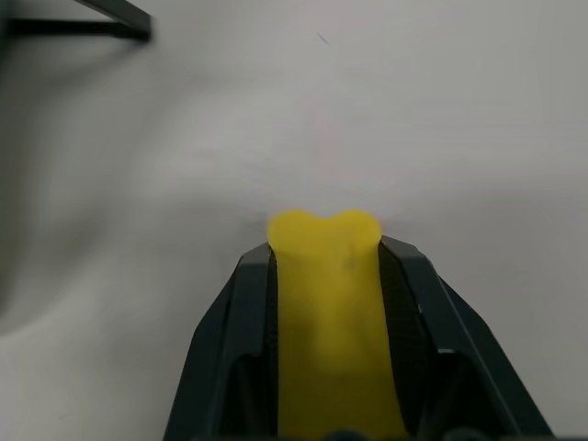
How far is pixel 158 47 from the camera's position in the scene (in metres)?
0.13

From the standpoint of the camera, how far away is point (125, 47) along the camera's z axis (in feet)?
0.43

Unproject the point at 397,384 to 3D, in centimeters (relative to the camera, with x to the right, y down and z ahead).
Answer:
(2.2, 3.4, 7.4)

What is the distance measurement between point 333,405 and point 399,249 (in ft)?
0.12

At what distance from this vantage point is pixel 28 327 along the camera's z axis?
0.314ft

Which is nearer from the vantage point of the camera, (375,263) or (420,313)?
(420,313)

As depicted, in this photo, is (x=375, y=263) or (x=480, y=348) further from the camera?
(x=375, y=263)

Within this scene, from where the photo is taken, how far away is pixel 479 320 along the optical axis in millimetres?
66

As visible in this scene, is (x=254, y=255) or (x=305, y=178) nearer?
(x=254, y=255)

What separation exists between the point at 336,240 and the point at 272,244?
0.056 ft

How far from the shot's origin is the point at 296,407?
3.04 inches

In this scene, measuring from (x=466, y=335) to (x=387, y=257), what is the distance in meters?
0.02

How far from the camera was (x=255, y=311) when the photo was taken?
0.07 metres

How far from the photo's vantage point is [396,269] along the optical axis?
7.6 cm

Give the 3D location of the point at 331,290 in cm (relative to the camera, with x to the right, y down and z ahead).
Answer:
(1.0, 1.8, 9.1)

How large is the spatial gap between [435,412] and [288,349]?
3.3 cm

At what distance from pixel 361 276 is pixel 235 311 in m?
0.04

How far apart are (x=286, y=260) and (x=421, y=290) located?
1.41 inches

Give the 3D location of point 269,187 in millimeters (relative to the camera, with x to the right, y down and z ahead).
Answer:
(-6, -10, 117)

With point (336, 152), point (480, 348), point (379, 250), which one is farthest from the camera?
point (336, 152)

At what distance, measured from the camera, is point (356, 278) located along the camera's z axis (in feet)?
0.30

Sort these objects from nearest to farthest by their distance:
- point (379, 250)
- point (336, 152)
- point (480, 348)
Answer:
1. point (480, 348)
2. point (379, 250)
3. point (336, 152)

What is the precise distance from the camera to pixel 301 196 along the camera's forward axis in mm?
117
